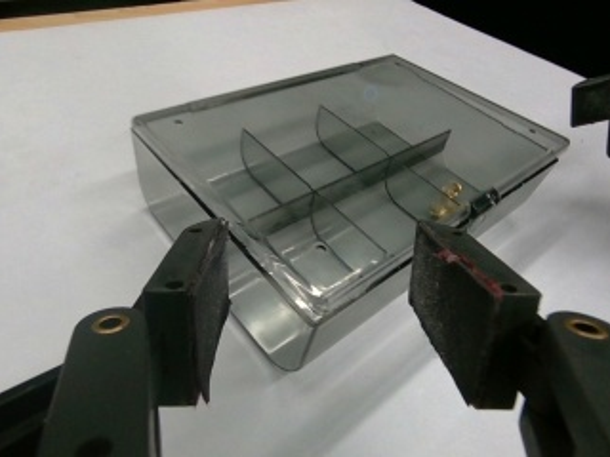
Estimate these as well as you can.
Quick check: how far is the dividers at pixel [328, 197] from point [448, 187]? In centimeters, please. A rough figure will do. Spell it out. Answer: Nine centimetres.
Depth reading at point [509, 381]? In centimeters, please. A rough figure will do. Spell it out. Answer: Seven centimetres.
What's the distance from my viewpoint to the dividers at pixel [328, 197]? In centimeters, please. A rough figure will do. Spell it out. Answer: Twenty-two centimetres.
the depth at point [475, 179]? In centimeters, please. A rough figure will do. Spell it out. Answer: Twenty-seven centimetres.
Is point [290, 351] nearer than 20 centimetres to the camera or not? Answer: Yes.
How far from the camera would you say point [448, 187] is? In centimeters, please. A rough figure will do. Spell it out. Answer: Twenty-six centimetres.
